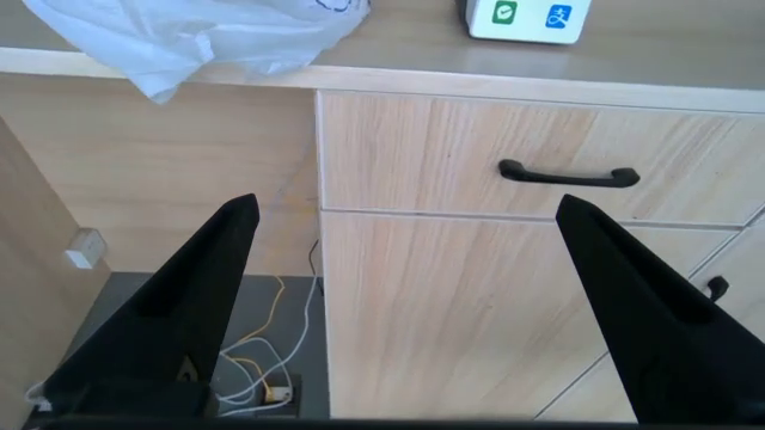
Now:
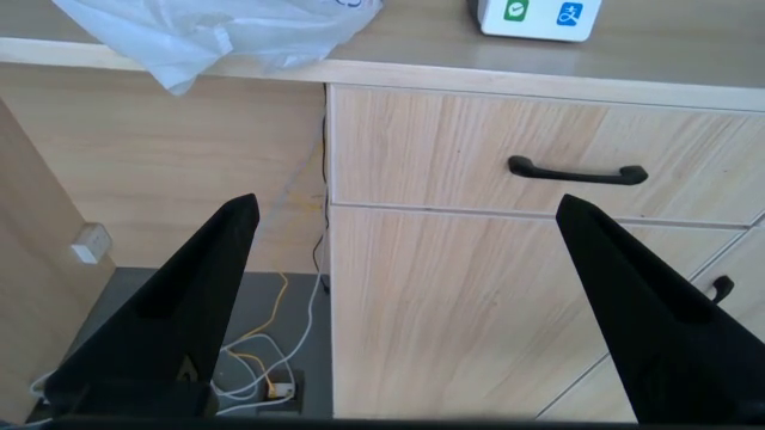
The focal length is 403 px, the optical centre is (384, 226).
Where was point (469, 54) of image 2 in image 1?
[457, 58]
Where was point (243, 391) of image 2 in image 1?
[240, 395]
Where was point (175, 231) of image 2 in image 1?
[170, 235]
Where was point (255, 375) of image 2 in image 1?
[252, 379]
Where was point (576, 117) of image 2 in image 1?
[566, 120]
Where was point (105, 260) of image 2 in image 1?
[101, 266]
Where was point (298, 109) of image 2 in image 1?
[291, 111]
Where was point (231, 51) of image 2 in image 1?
[213, 59]
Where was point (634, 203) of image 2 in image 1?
[626, 205]
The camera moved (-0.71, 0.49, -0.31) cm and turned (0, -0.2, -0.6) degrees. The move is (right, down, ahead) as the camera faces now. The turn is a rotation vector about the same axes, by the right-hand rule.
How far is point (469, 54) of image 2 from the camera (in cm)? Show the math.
Match in image 1: (457, 58)
Lens distortion: small
With the camera's turn undone = (457, 58) rotated by (0, 0.2, 0.6) degrees = (460, 59)
Disparity in x = 460 - 469 = -9 px, too small to triangulate
Estimated depth ≈ 30.1 cm
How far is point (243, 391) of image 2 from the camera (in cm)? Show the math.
Match in image 1: (240, 395)
Lens distortion: small
With the camera's turn undone = (240, 395) rotated by (0, 0.2, 0.6) degrees = (240, 393)
Disparity in x = 240 - 243 = -3 px, too small to triangulate
Estimated depth ≈ 105.1 cm
